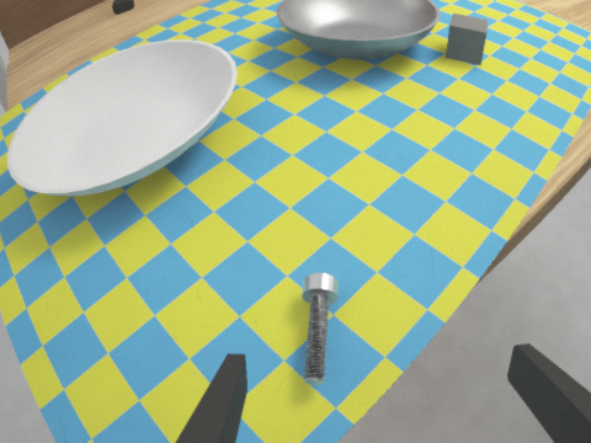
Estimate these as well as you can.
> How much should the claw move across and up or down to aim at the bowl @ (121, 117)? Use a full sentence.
You point straight at the bowl @ (121, 117) after moving 163 millimeters to the left and 88 millimeters up.
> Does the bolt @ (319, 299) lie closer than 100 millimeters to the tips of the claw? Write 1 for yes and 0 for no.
1
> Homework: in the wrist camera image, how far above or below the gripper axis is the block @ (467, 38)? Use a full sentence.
The TCP, moving up or down in the tool frame to center on the block @ (467, 38), needs to go 152 millimeters up.
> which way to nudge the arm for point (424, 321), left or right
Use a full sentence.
In this image, point (424, 321) sits on the gripper's right.
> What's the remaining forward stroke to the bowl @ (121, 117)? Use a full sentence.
Ignoring sideways offset, the bowl @ (121, 117) is ahead of the fingertips along the tool axis by 183 millimeters.
